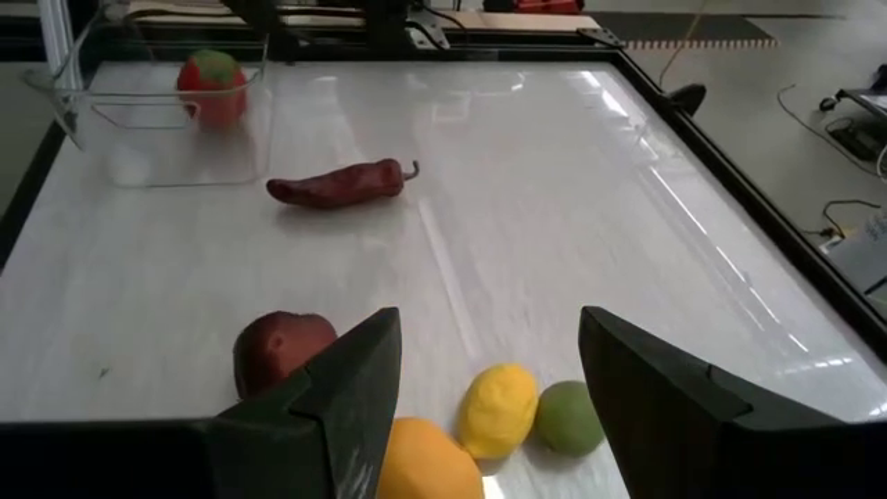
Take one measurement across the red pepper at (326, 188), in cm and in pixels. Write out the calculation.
True span ≈ 15.0 cm
Opposite edges: (275, 198), (417, 173)
Span in the image = sqrt((417 - 275)^2 + (198 - 173)^2) = 144 px
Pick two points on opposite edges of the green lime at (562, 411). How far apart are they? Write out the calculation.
True span ≈ 4.7 cm
Opposite edges: (553, 386), (579, 454)
Span in the image = sqrt((579 - 553)^2 + (454 - 386)^2) = 73 px
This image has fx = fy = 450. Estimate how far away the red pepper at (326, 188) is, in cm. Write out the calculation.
Distance from the camera = focal length * true span / span in the image = 450 * 15.0 / 144 = 46.9 cm
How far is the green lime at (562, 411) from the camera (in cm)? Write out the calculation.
Distance from the camera = focal length * true span / span in the image = 450 * 4.7 / 73 = 29.0 cm
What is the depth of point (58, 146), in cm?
45.8
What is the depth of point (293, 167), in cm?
48.2
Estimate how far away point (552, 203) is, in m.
0.498
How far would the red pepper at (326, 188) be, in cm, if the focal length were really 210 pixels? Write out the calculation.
Distance from the camera = focal length * true span / span in the image = 210 * 15.0 / 144 = 21.9 cm
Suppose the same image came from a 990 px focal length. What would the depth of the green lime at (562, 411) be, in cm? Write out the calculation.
Distance from the camera = focal length * true span / span in the image = 990 * 4.7 / 73 = 63.7 cm
